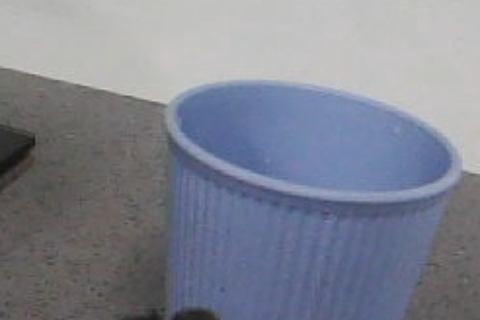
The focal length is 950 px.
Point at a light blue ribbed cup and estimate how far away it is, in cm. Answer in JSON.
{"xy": [281, 155], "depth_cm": 30.3}
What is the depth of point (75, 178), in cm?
47.0
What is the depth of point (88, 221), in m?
0.43
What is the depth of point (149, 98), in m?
0.58
